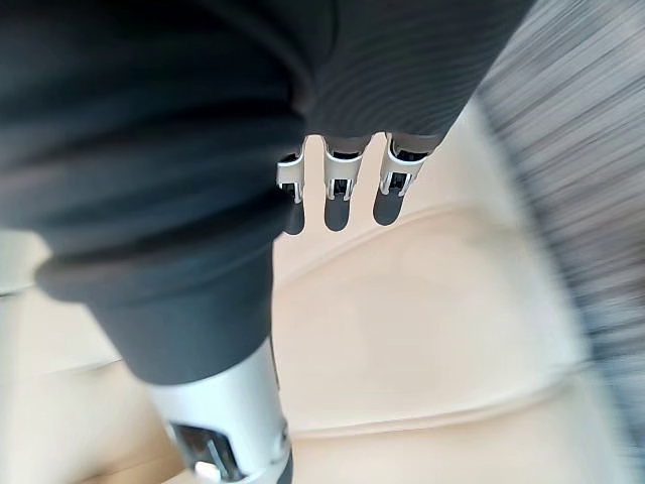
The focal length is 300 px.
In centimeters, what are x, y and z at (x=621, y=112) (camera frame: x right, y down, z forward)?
(43.0, -20.2, 41.8)

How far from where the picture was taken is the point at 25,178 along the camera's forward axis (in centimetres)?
4.3

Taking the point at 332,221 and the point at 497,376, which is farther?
the point at 497,376

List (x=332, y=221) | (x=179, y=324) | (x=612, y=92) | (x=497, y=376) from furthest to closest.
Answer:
1. (x=612, y=92)
2. (x=497, y=376)
3. (x=332, y=221)
4. (x=179, y=324)

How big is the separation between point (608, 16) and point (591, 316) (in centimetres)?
44.4

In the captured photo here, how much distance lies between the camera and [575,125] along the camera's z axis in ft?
1.506

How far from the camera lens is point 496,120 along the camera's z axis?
548 mm

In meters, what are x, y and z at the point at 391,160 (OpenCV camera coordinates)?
(0.032, -0.040, 0.130)

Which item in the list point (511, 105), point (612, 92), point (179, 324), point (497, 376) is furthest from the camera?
point (511, 105)

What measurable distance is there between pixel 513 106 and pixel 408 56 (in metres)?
0.608

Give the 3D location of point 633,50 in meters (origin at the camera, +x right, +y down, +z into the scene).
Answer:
(0.444, -0.286, 0.405)

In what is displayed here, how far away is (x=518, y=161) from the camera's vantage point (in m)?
0.521

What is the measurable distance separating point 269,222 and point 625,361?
608 millimetres

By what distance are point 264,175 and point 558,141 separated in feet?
1.955

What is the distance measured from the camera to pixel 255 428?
0.254ft

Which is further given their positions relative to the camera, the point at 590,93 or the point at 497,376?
the point at 590,93

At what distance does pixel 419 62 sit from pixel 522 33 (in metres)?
0.661

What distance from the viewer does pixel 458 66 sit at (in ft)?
0.216

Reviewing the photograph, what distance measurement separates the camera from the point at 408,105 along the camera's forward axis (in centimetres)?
7.5

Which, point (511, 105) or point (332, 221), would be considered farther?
point (511, 105)

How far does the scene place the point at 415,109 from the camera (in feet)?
0.252

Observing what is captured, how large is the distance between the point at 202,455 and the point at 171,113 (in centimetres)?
7.4

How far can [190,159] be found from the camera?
1.93 inches
